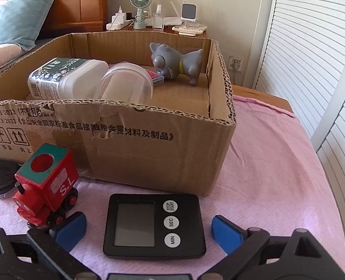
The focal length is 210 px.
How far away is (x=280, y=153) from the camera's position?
0.226 meters

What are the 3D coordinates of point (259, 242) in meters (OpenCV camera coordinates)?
(0.039, 0.043, 0.079)

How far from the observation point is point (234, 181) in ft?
0.620

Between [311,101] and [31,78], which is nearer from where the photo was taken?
[31,78]

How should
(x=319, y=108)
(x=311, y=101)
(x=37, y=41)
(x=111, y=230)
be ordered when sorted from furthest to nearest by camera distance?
1. (x=37, y=41)
2. (x=311, y=101)
3. (x=319, y=108)
4. (x=111, y=230)

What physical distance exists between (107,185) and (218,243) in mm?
101

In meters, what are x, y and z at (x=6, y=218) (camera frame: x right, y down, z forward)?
(-0.140, 0.063, 0.131)

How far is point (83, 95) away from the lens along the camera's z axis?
7.90 inches

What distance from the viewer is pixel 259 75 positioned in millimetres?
1131

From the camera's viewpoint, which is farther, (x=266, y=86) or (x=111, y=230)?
(x=266, y=86)

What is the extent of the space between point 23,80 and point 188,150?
24.5cm

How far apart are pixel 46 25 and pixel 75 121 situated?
1.164m

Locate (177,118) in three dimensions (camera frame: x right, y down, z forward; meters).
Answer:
(0.003, -0.012, 0.122)

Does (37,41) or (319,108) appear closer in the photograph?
(319,108)

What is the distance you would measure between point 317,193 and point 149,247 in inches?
6.99

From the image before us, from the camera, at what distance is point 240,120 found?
26.8 centimetres

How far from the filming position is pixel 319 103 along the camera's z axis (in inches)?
20.94

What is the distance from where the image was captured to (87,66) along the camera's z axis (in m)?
0.211

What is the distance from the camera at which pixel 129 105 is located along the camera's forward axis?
0.393ft

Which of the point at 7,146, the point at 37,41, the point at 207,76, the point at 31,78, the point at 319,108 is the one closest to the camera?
the point at 7,146

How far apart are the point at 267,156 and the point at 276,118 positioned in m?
0.087

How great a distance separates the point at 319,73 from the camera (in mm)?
526

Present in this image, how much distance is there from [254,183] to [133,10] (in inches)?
45.49
